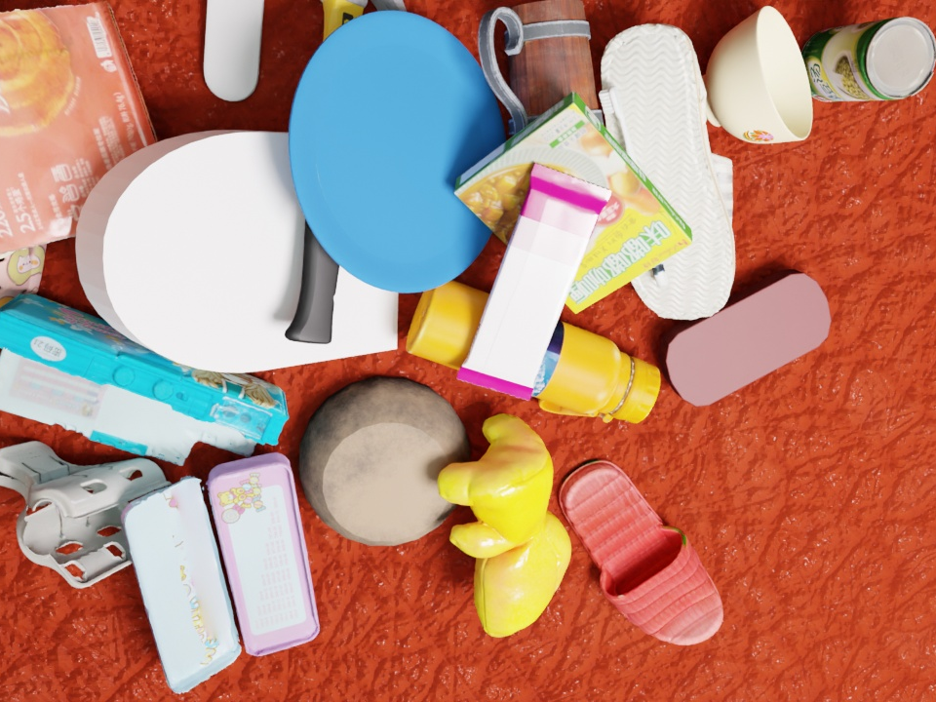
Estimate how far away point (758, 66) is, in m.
0.762
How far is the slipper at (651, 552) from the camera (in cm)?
92.2
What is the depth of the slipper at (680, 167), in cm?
80.8
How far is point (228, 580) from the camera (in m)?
0.793
